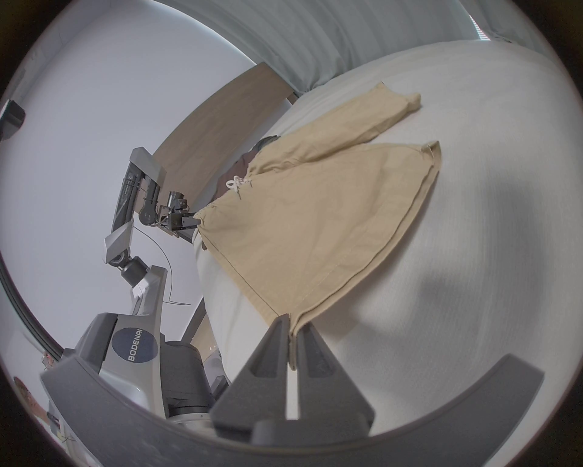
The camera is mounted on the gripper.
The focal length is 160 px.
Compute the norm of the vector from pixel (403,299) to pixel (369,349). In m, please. 0.044 m.
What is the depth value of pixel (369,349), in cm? 9.2 cm.
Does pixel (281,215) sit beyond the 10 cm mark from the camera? Yes.
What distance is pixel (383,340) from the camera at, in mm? 89 mm.
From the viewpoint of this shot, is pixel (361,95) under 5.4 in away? No.
